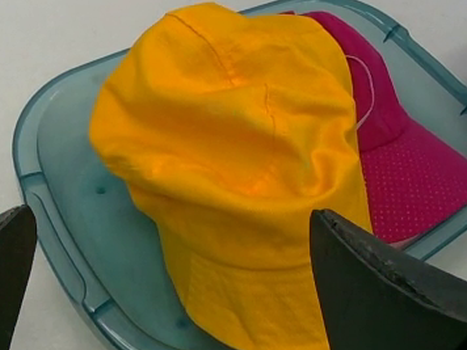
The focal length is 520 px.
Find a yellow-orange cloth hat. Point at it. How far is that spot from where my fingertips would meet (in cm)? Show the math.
Where the fingertips would meet: at (174, 217), depth: about 14.9 cm
Yellow-orange cloth hat: at (224, 113), depth: about 29.2 cm
Ahead = object depth - fingertip depth = 29.2 - 14.9 = 14.3 cm
Right of the fingertips: about 2.4 cm
Down from the fingertips: about -4.2 cm
Straight-line distance = sqrt(ahead^2 + right^2 + down^2) = sqrt(14.3^2 + 2.4^2 + (-4.2)^2) = 15.1 cm
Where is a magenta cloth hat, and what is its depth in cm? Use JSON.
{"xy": [420, 181], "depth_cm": 36.4}
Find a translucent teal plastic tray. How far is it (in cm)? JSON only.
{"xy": [102, 249], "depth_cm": 39.6}
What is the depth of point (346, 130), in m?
0.286
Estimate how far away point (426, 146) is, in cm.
39.0
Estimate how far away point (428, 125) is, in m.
0.458
